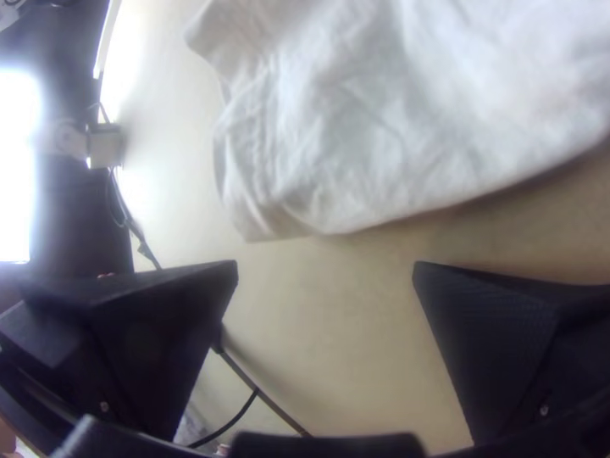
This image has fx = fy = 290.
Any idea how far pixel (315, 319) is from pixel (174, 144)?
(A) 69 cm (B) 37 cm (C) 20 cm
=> (C)
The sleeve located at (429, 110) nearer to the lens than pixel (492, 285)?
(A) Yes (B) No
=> (B)
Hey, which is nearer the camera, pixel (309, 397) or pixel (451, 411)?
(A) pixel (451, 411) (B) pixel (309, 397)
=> (A)
